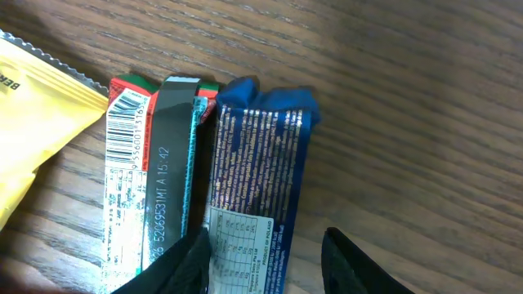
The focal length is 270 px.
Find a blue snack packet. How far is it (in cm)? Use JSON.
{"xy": [257, 163], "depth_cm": 8.5}
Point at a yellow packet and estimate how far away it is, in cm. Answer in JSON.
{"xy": [33, 113], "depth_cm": 8.7}
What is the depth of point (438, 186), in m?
0.11
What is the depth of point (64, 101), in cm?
9.1
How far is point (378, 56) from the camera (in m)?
0.11
